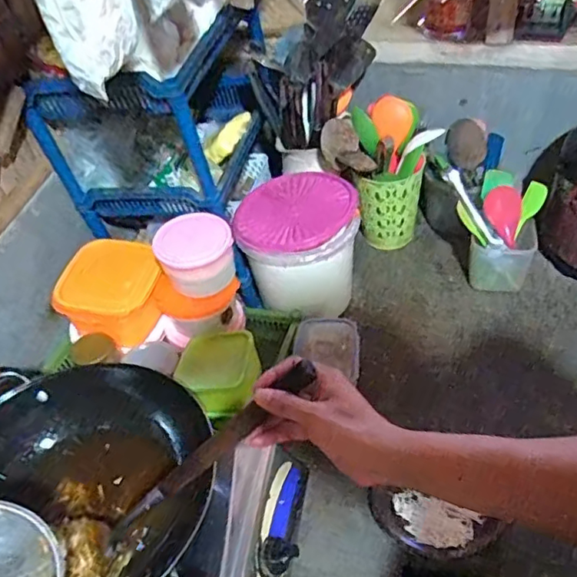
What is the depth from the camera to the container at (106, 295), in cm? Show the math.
Edge pixels: (122, 239), (122, 350)
True span across the view ≈ 17.8 cm
Span in pixels = 350 - 239 = 111 px
Focal length ≈ 560 px
Depth = focal length * true span / span in pixels = 560 * 17.8 / 111 = 89.8 cm
